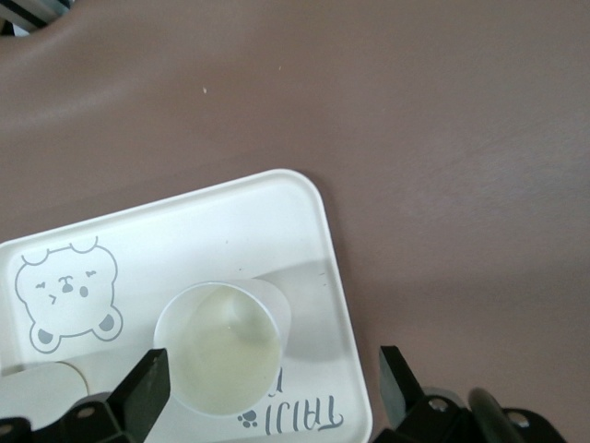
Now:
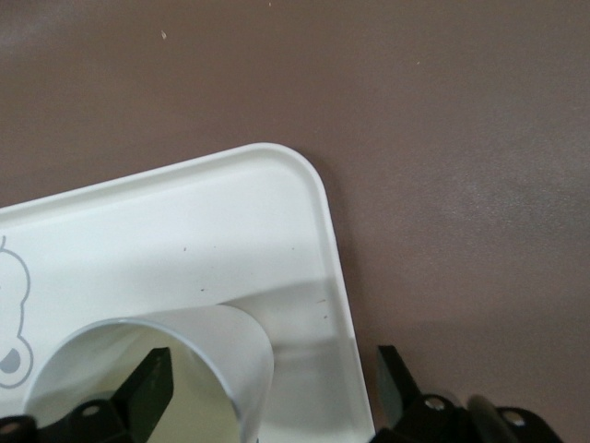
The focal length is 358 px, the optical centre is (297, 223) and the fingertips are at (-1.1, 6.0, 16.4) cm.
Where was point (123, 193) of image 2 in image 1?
[181, 204]
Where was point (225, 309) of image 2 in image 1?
[256, 281]
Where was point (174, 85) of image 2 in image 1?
[214, 127]
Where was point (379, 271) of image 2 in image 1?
[360, 253]
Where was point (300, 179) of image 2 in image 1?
[304, 192]
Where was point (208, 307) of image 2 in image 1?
[245, 281]
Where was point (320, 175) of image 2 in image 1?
[318, 190]
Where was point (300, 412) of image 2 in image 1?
[309, 347]
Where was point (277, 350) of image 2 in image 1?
[293, 307]
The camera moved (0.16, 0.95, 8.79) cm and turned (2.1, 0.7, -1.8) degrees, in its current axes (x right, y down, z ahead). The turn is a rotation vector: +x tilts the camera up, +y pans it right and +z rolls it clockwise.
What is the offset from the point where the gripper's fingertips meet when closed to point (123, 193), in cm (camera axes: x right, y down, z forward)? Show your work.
In image 1: (181, 204)
Lens distortion: small
With the camera's turn undone = (181, 204) rotated by (-2.1, -0.7, 1.8) degrees = (177, 213)
Parallax in x = 177 - 123 = 54 px
Pixels from centre = 177 - 297 = -120 px
Depth = (focal length · move right - pixels from centre · move ahead) / parallax = (358 · 0.16 - (-120) · 8.79) / 54 = (57.28 - (-1054.8)) / 54 = 1112.08 / 54 = 20.6 cm
Right of the camera = (x - centre x) · depth / focal length = (123 - 297) · 20.6 / 358 = -10.0 cm
Down from the camera = (y - centre y) · depth / focal length = (193 - 223) · 20.6 / 358 = -1.7 cm
Offset = (right, down, depth) - fingertips = (-10.0, -1.7, 20.6) - (-1.1, 6.0, 16.4) = (-8.9, -7.7, 4.2) cm
Between the fingers? no
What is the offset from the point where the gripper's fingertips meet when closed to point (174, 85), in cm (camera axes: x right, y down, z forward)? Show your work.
In image 1: (214, 127)
Lens distortion: small
With the camera's turn undone = (214, 127) rotated by (-2.1, -0.7, 1.8) degrees = (213, 138)
Parallax in y = 138 - 85 = 53 px
Pixels from centre = 138 - 223 = -85 px
Depth = (focal length · move down - pixels from centre · move ahead) / parallax = (358 · 0.95 - (-85) · 8.79) / 53 = (340.1 - (-747.15)) / 53 = 1087.25 / 53 = 20.5 cm
Right of the camera = (x - centre x) · depth / focal length = (174 - 297) · 20.5 / 358 = -7.0 cm
Down from the camera = (y - centre y) · depth / focal length = (85 - 223) · 20.5 / 358 = -7.9 cm
Offset = (right, down, depth) - fingertips = (-7.0, -7.9, 20.5) - (-1.1, 6.0, 16.4) = (-5.9, -13.9, 4.1) cm
Between the fingers? no
